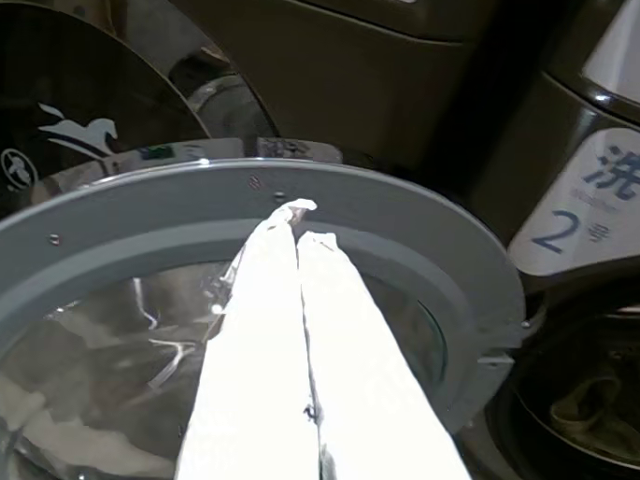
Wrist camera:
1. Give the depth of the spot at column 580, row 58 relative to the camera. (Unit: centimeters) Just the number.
44.3
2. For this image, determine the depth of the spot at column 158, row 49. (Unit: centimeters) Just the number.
51.3
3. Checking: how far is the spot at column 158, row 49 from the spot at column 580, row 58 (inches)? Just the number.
12.6
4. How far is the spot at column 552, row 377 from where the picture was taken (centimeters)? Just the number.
78.2
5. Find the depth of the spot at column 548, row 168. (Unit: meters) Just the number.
0.494
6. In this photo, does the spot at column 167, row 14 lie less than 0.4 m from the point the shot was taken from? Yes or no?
No.
